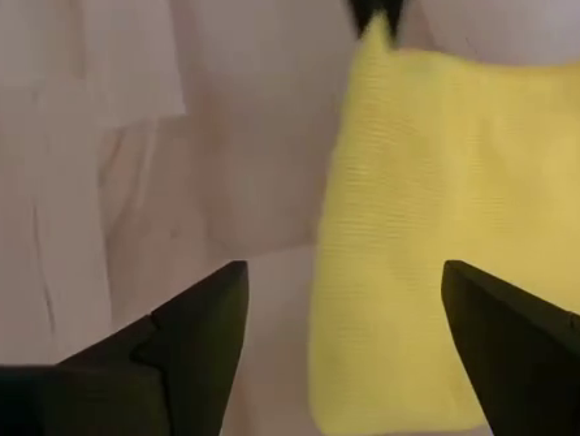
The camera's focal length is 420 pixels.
tool tip to the yellow towel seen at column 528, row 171:
139 mm
